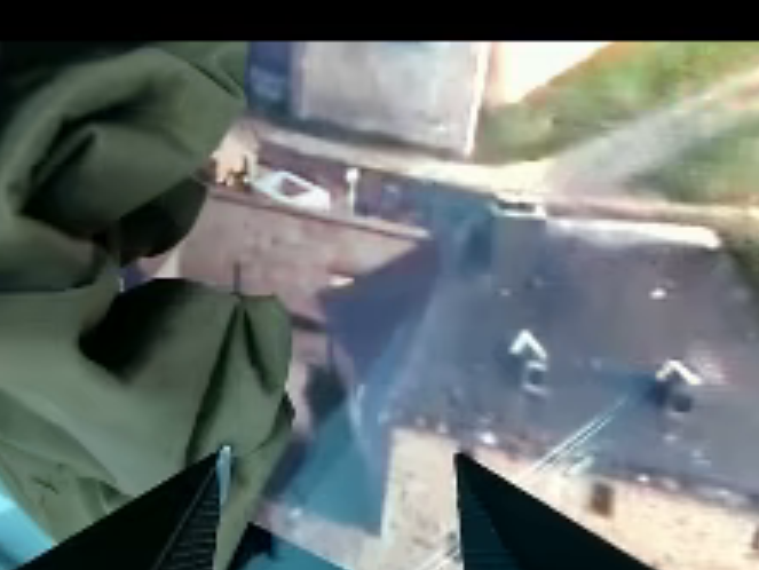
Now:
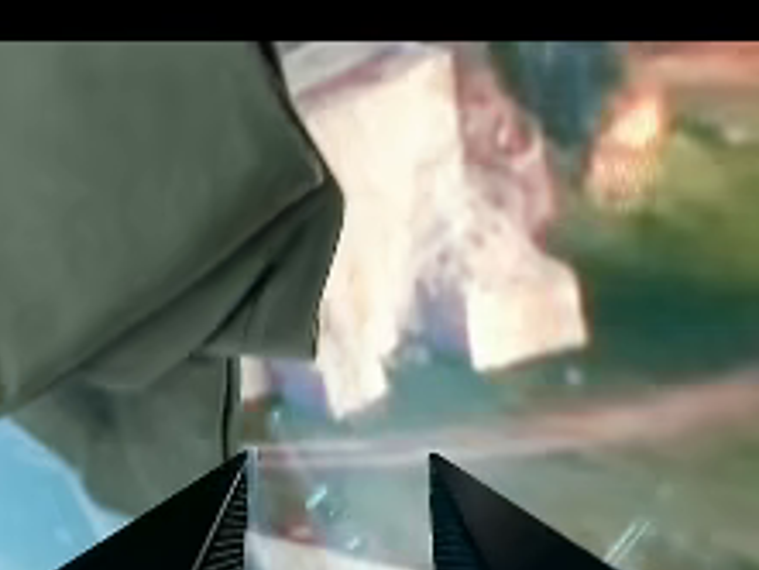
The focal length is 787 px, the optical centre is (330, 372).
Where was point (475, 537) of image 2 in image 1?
on the gripper
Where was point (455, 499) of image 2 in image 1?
on the gripper
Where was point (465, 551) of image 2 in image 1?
on the gripper
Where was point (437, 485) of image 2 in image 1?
on the gripper
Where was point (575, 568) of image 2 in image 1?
on the gripper
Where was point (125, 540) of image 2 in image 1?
on the gripper
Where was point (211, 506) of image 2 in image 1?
on the gripper
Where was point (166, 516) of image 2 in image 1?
on the gripper
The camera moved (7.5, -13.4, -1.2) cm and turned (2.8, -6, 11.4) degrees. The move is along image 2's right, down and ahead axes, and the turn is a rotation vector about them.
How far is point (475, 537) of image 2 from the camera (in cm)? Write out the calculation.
Match in image 1: it moves with the camera, so can't triangulate
Depth ≈ 15.3 cm
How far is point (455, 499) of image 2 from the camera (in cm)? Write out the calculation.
Match in image 1: it moves with the camera, so can't triangulate
Depth ≈ 16.9 cm
